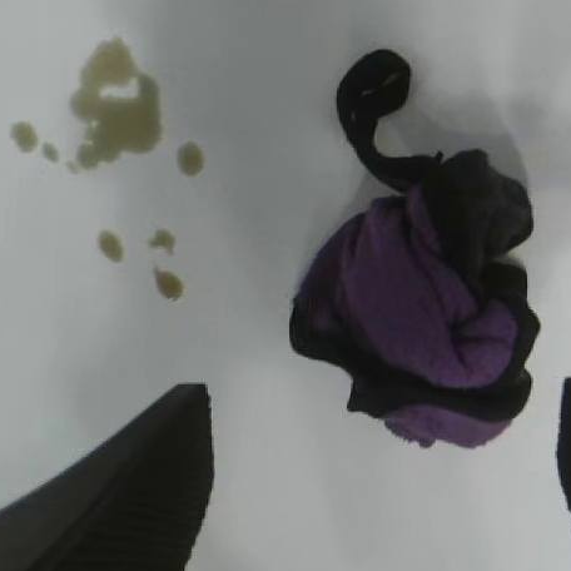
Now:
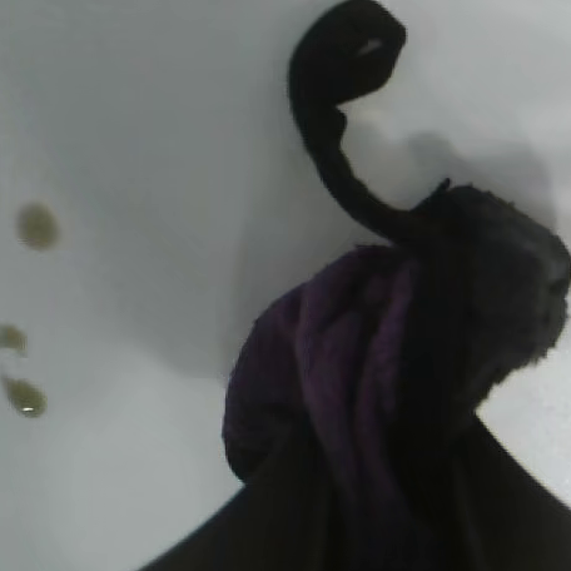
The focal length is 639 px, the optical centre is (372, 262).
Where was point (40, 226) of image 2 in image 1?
[193, 157]
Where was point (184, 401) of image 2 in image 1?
[279, 290]
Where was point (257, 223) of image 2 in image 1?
[335, 157]
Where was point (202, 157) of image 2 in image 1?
[301, 110]
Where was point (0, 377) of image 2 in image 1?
[154, 270]
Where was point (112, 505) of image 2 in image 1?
[223, 369]
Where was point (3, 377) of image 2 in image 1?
[155, 270]
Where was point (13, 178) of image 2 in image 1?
[177, 125]
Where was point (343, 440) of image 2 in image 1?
on the gripper
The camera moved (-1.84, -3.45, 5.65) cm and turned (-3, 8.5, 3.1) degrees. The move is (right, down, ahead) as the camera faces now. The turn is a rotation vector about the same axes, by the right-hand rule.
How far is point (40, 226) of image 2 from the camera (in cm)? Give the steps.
Match in image 1: (193, 157)
Lens distortion: small
Corrected for the turn = (193, 157) rotated by (3, -8.5, -3.1) degrees = (76, 129)
Parallax in y = 129 − 226 = -97 px
Pixels from centre = 129 − 262 = -133 px
Depth = (focal length × move down − pixels from centre × move ahead) ÷ parallax = (639 × (-3.45) − (-133) × 5.65) ÷ (-97) = (-2204.55 − (-751.45)) ÷ (-97) = -1453.1 ÷ (-97) = 15.0 cm
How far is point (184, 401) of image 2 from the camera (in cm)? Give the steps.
Match in image 1: (279, 290)
Lens distortion: small
Corrected for the turn = (279, 290) rotated by (3, -8.5, -3.1) degrees = (180, 265)
Parallax in y = 265 − 401 = -136 px
Pixels from centre = 265 − 262 = 3 px
Depth = (focal length × move down − pixels from centre × move ahead) ÷ parallax = (639 × (-3.45) − 3 × 5.65) ÷ (-136) = (-2204.55 − 16.95) ÷ (-136) = -2221.5 ÷ (-136) = 16.3 cm
